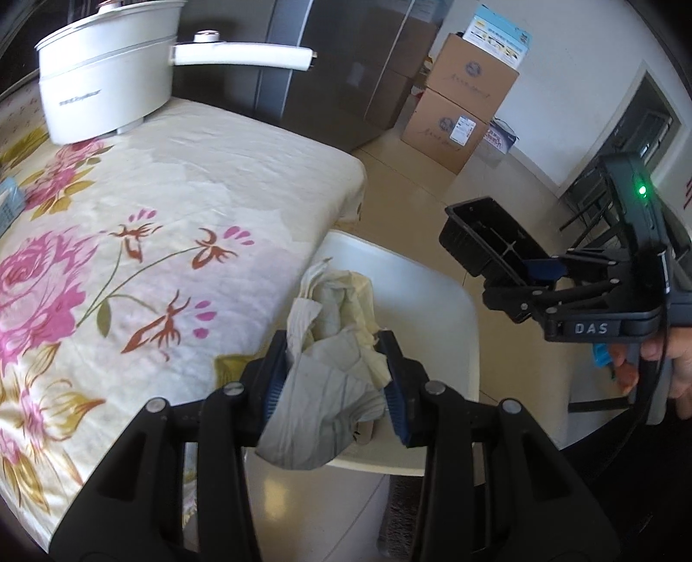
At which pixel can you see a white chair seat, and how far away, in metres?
(432,281), 0.300 metres

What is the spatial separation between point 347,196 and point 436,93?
102.0 cm

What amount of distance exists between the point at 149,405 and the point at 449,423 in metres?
0.092

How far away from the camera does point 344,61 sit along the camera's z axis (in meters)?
0.418

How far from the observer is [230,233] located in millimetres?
187

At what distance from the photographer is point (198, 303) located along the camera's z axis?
0.149m

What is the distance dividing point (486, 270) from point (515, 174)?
2052 millimetres

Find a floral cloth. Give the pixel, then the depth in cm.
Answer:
(151, 225), 17.0 cm

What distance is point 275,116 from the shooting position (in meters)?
0.409

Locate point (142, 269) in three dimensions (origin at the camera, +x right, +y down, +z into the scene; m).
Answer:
(-0.132, -0.002, 0.148)

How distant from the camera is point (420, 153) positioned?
1.093 metres

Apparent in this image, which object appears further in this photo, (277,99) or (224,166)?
(277,99)

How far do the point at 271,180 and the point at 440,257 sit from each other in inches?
23.92

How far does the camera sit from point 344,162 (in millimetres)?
285

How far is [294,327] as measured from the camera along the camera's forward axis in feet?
0.351

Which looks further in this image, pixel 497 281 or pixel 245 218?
pixel 245 218

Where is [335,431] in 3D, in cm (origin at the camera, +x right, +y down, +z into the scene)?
(0.0, 5.4, 7.9)

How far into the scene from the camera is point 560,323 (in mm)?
105

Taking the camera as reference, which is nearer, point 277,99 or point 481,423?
point 481,423

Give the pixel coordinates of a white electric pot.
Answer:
(108, 73)
